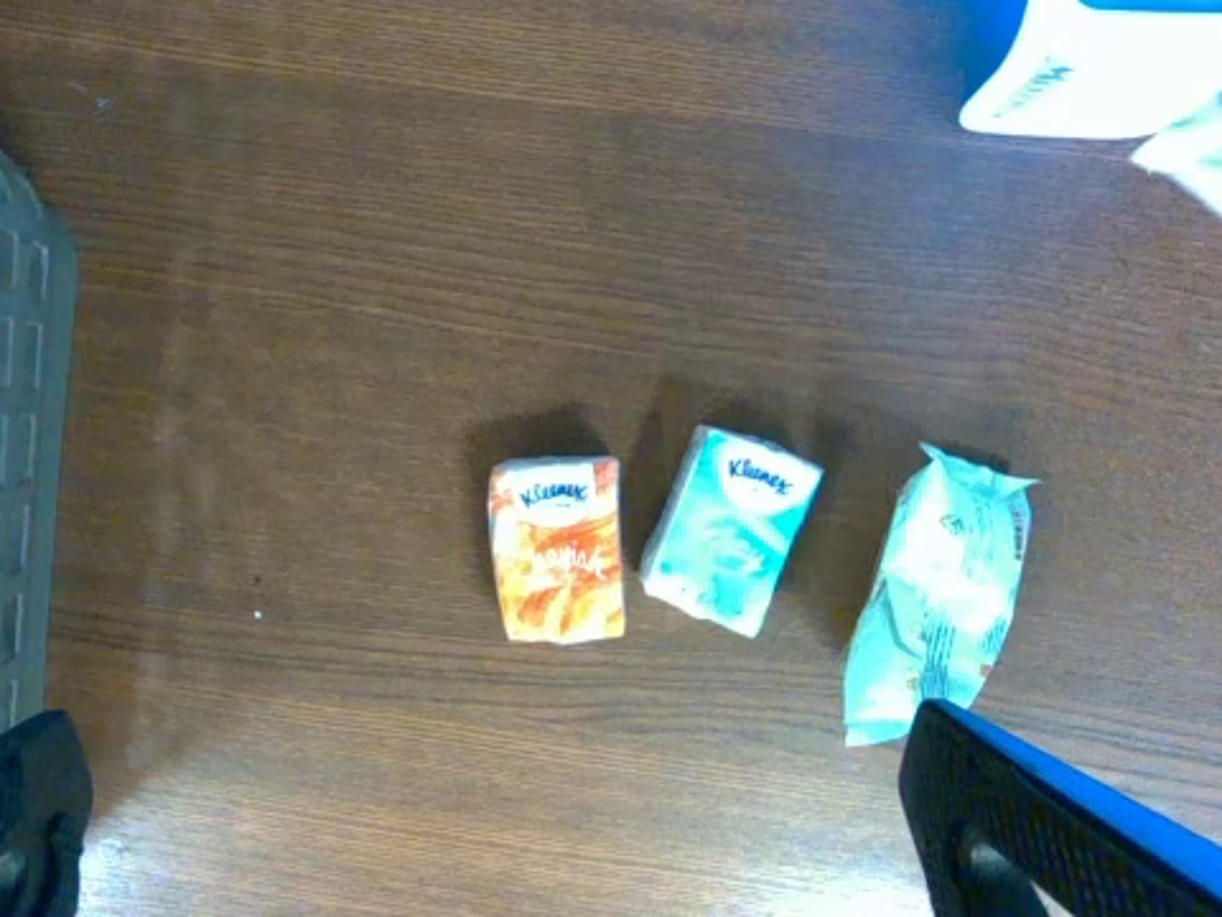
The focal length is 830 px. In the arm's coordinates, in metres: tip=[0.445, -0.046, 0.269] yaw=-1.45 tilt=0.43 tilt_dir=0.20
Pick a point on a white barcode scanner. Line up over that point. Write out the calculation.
White barcode scanner: pixel (1090, 67)
Going straight down, the gripper lands at: (521, 527)
Offset right in the image ≈ 0.210 m
Offset up in the image ≈ 0.176 m
Image right, in the arm's axes = (cos(yaw), sin(yaw)) = (cos(-1.45), sin(-1.45)) = (0.121, -0.993)
Image up, in the arm's axes = (-sin(yaw), cos(yaw)) = (0.993, 0.121)
Move = offset right × image right + offset up × image up = 0.210 × (0.121, -0.993) + 0.176 × (0.993, 0.121) = (0.200, -0.187) m
New position = tip + move = (0.445, -0.046) + (0.200, -0.187) = (0.645, -0.233) m
Length of the move = √(0.200² + (-0.187)²) = 0.274 m
Already lined up (within 0.02 m)? 0.274 ≥ 0.02, so no
